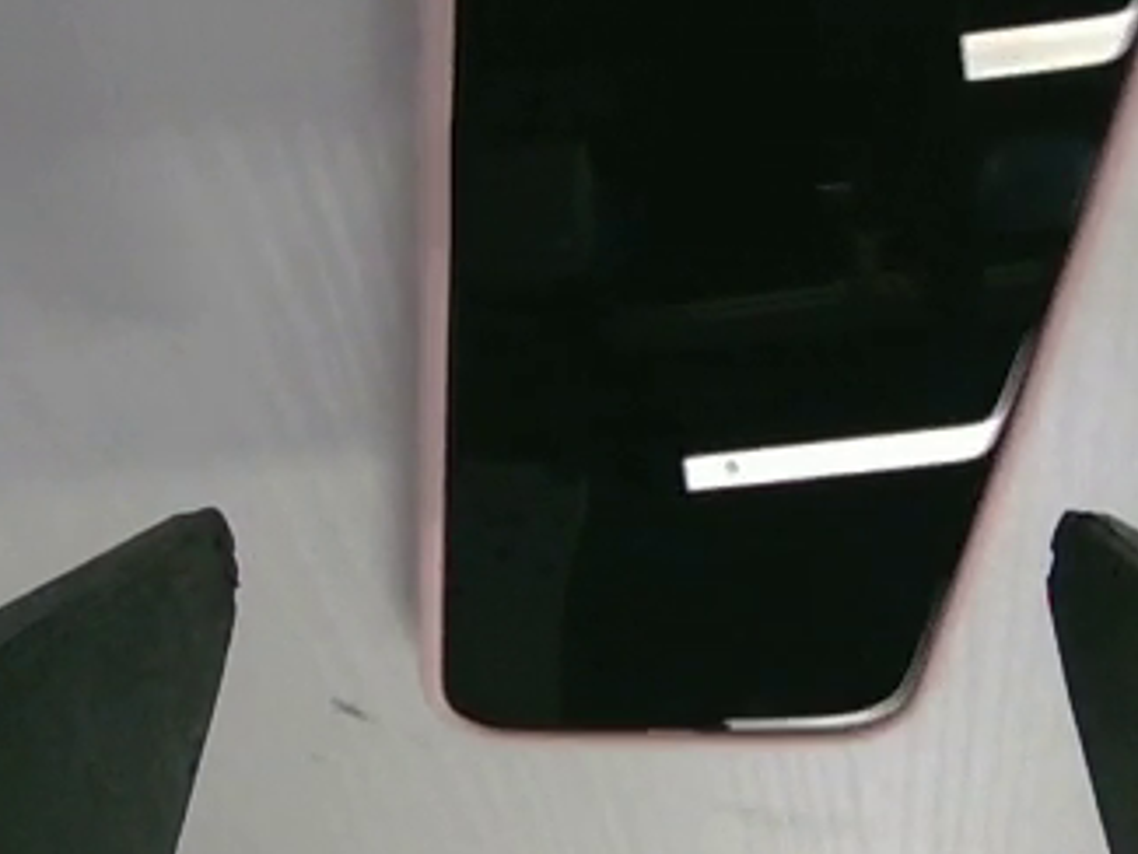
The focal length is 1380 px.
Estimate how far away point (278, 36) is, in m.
0.141
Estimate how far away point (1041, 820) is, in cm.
25.0
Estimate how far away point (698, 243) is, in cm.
15.4
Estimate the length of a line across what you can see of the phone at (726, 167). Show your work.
Physical span: about 7.3 cm
Edge pixels: (426, 149), (1090, 189)
Span in the image = sqrt((1090 - 426)^2 + (189 - 149)^2) = 665 px
